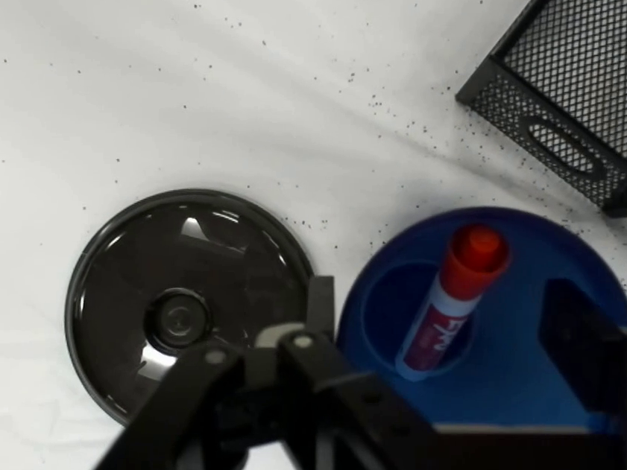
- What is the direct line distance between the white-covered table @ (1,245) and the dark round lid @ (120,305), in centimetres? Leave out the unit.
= 6.7
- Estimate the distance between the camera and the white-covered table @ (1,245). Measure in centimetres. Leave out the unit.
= 27.4
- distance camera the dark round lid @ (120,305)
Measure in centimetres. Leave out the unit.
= 26.4
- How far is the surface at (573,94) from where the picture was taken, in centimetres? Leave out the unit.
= 26.5
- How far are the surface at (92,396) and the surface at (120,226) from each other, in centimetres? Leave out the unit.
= 8.2
